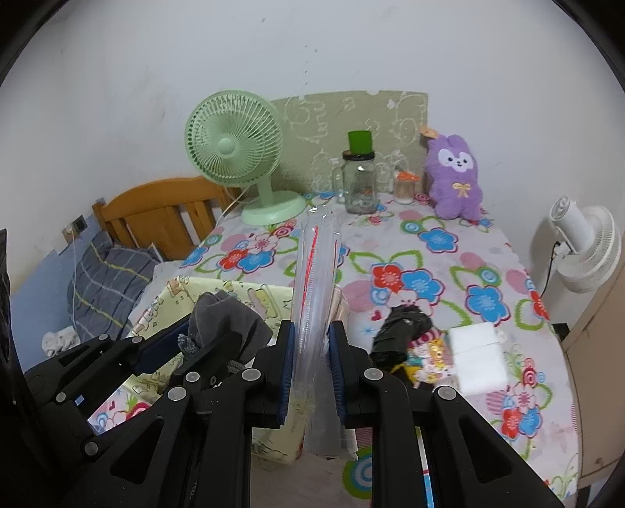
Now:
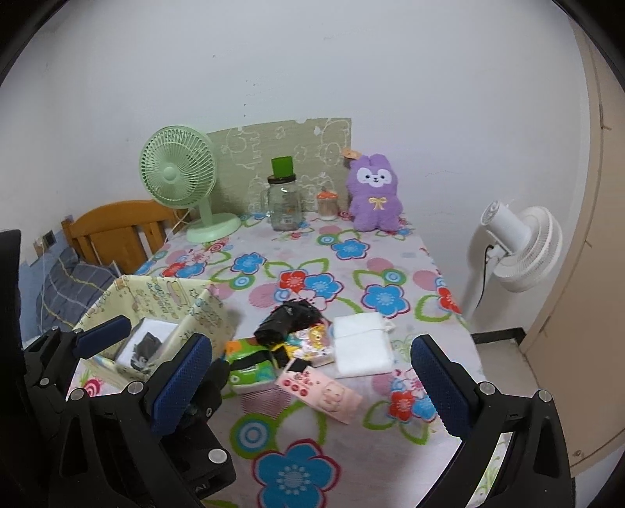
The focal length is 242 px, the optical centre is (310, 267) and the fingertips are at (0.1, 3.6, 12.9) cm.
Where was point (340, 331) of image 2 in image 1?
[458, 345]
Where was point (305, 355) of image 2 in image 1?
[429, 377]
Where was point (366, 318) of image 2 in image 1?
[481, 329]
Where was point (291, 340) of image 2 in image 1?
[411, 359]
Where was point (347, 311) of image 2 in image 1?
[456, 318]
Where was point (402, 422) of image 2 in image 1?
[510, 440]
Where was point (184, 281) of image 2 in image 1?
[274, 288]
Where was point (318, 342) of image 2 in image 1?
[439, 360]
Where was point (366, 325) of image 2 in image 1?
[482, 337]
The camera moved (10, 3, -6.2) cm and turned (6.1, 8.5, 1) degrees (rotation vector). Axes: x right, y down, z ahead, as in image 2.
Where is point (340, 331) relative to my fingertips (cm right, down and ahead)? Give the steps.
Match in image 1: (458, 345)
Lens distortion: too large to triangulate
Estimated depth ≈ 30.3 cm
Right of the camera ≈ 3.8 cm
Down from the camera ≈ 8.2 cm
From the fingertips = (right, down, depth) − fingertips = (3.8, 8.2, 30.3) − (0.1, 3.6, 12.9) = (3.7, 4.6, 17.4) cm
If I closed now, would that point be between the fingertips? no
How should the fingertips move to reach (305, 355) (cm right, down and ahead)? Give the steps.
Match in image 1: (429, 377)
Lens distortion: too large to triangulate
Estimated depth ≈ 27.5 cm
Right of the camera ≈ -0.6 cm
Down from the camera ≈ 10.5 cm
From the fingertips = (right, down, depth) − fingertips = (-0.6, 10.5, 27.5) − (0.1, 3.6, 12.9) = (-0.7, 6.9, 14.6) cm
If I closed now, would that point be between the fingertips? no
